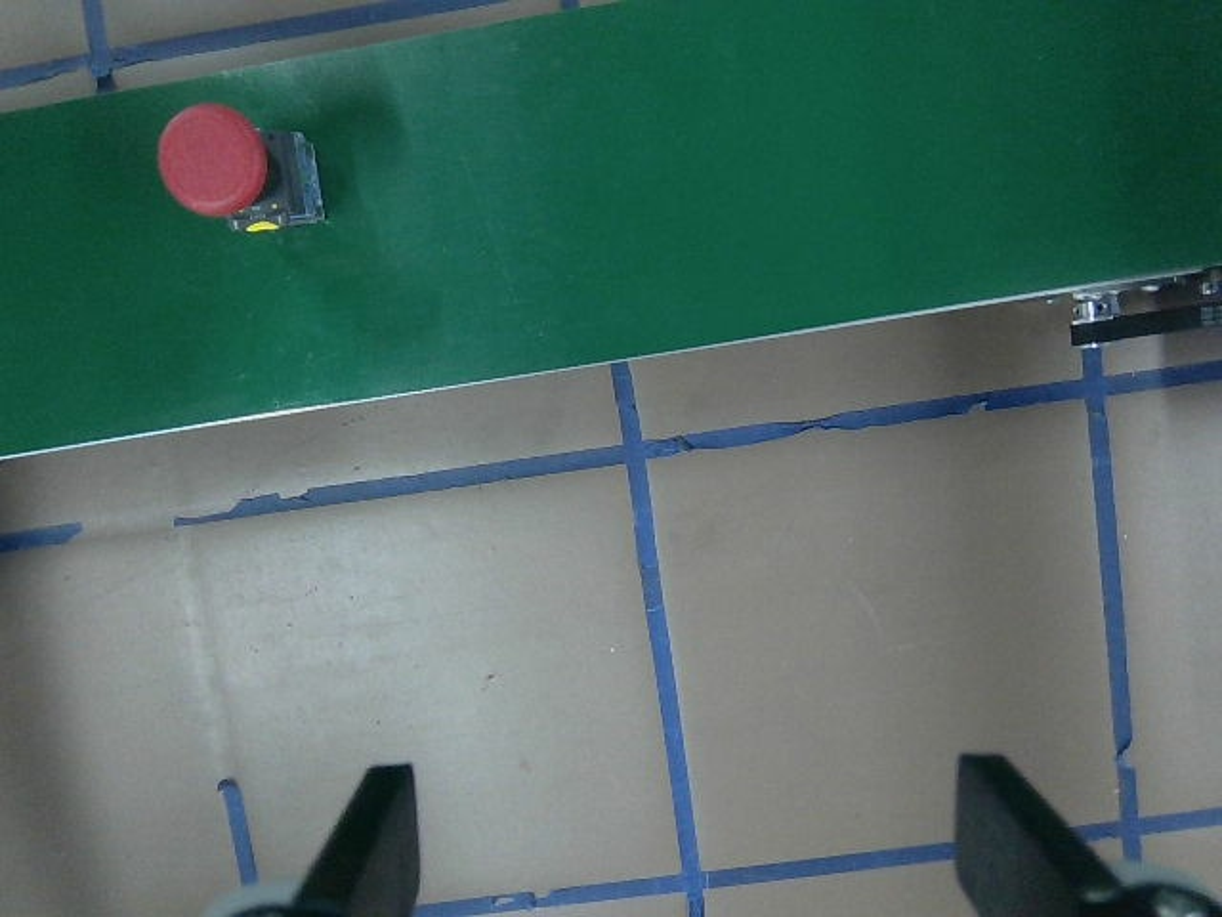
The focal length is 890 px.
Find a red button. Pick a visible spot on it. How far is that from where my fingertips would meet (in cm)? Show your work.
Where the fingertips would meet: at (680, 778), depth ≈ 16.0 cm
Red button: at (210, 151), depth ≈ 34.1 cm
Ahead = object depth - fingertip depth = 34.1 - 16.0 = 18.1 cm
Right of the fingertips ≈ -16.7 cm
Down from the fingertips ≈ -17.5 cm
Straight-line distance = √(ahead² + right² + down²) = √(18.1² + (-16.7)² + (-17.5)²) = 30.2 cm
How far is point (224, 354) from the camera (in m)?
0.391
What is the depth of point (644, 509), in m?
0.466
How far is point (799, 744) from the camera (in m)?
0.476
